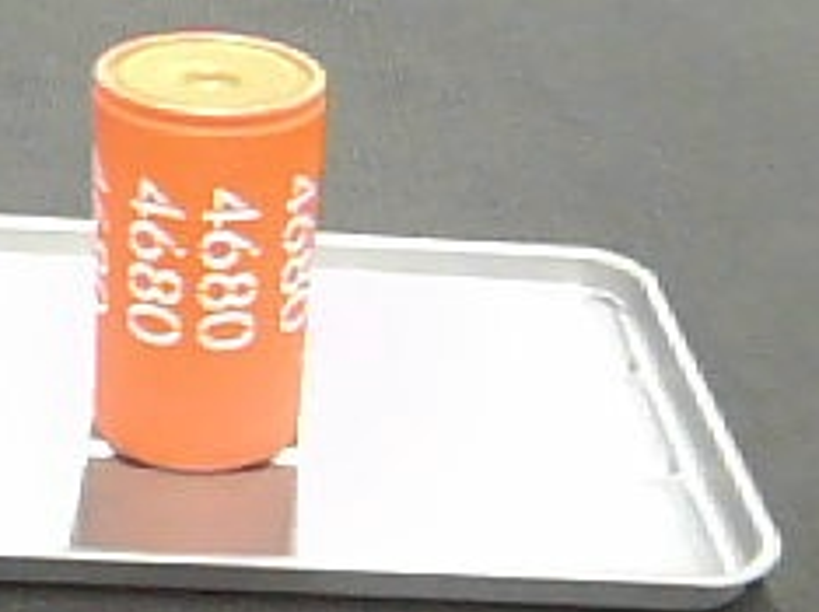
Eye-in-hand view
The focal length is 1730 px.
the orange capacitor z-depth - 0.323m
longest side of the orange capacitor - 0.090m
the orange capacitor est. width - 0.044m
